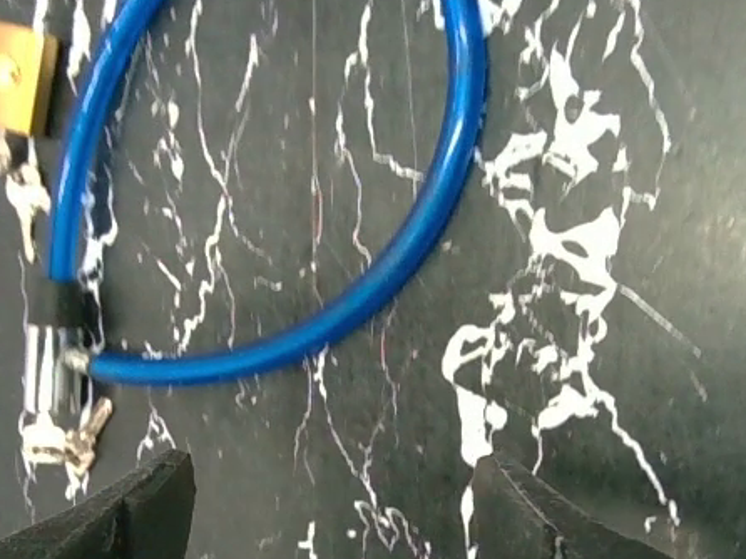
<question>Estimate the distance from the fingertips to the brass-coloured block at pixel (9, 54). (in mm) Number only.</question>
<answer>290</answer>
